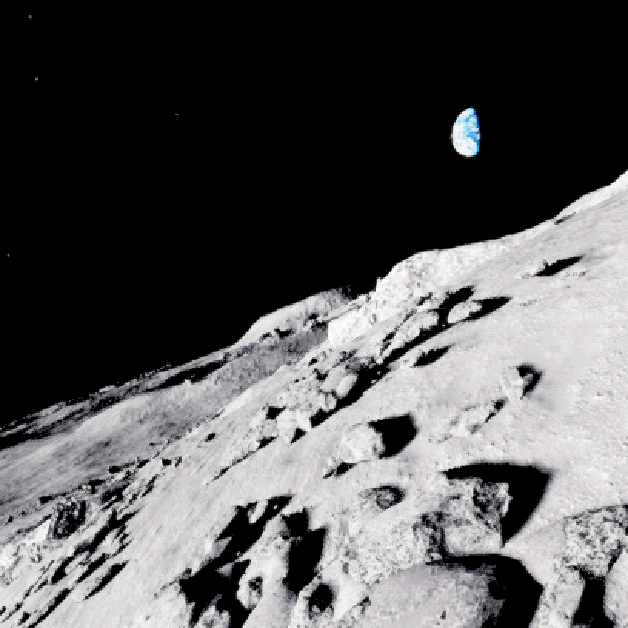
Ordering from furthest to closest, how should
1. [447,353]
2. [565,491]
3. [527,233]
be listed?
[527,233] → [447,353] → [565,491]

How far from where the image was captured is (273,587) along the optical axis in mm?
5936

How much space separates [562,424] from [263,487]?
640 cm

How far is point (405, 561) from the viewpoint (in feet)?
15.1

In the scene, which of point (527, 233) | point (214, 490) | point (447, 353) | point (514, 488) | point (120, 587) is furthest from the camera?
point (527, 233)

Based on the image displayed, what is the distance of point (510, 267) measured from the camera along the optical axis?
12060 mm

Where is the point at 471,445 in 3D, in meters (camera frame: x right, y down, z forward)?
(1.99, 1.66, 5.86)

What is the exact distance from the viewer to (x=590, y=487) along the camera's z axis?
13.6ft

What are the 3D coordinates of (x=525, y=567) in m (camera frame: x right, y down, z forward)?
(1.81, 2.17, 3.88)

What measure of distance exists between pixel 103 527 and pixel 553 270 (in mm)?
15705

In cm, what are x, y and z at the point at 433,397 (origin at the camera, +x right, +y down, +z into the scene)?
(195, 137, 766)

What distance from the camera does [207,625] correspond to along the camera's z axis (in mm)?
6109

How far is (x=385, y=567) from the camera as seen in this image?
4705 mm

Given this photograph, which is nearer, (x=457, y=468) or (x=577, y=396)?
(x=577, y=396)

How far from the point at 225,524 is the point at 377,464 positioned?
9.91ft

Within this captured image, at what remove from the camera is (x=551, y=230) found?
46.2 feet

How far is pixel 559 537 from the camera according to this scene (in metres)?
3.84

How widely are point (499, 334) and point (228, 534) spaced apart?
563cm

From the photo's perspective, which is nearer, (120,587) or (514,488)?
(514,488)

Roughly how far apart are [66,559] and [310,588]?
14.4 meters

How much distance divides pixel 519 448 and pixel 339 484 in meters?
3.29

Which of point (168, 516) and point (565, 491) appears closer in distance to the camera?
point (565, 491)

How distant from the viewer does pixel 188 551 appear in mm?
9611
